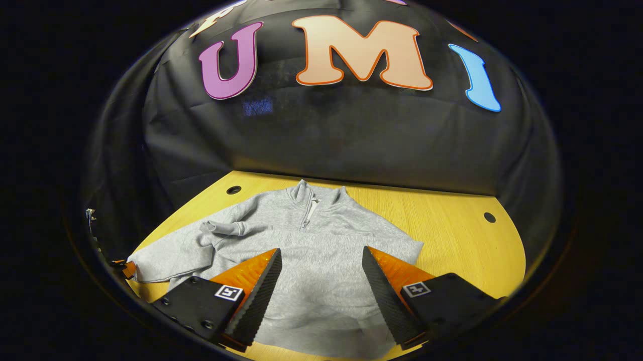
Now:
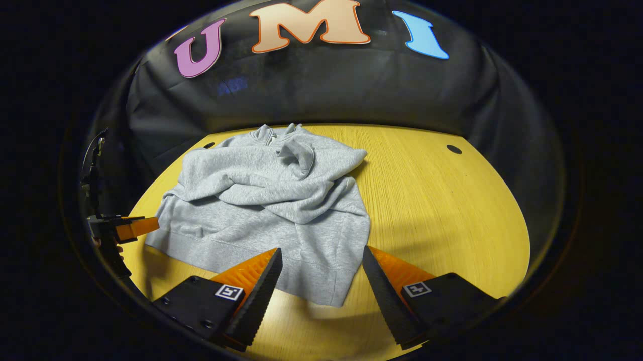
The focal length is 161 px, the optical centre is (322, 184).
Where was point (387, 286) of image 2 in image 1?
on the gripper
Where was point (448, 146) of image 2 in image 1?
[485, 214]
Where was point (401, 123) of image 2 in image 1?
[446, 187]
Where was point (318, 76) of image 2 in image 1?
[372, 129]
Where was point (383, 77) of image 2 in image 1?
[439, 137]
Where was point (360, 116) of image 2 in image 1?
[408, 179]
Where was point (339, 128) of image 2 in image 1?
[385, 192]
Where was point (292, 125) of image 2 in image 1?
[336, 187]
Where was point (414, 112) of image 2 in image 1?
[460, 176]
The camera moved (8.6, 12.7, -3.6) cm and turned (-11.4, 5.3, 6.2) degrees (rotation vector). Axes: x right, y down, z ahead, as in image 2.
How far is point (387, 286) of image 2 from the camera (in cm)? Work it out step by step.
In image 1: it moves with the camera, so can't triangulate
Depth by eye ≈ 7.6 cm
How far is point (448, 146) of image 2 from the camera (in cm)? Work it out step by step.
In image 1: (485, 214)
Lens distortion: too large to triangulate
Depth by eye ≈ 39.0 cm
